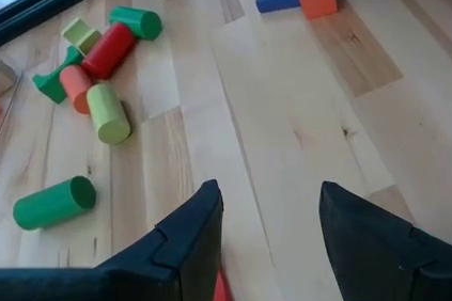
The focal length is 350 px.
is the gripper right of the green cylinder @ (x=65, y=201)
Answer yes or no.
Yes.
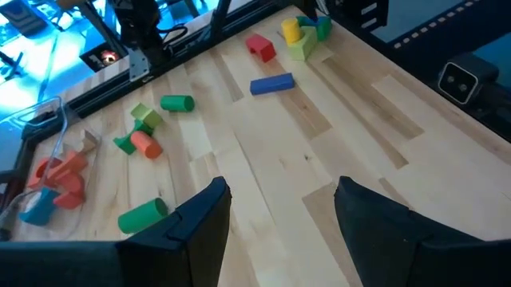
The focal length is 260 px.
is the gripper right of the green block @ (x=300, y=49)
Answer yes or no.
No.
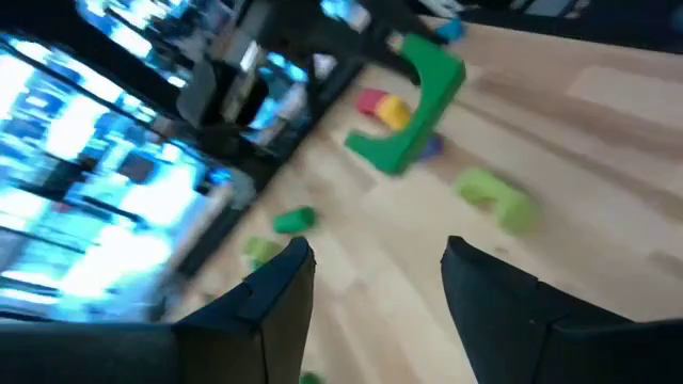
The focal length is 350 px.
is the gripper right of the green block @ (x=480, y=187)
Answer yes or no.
No.
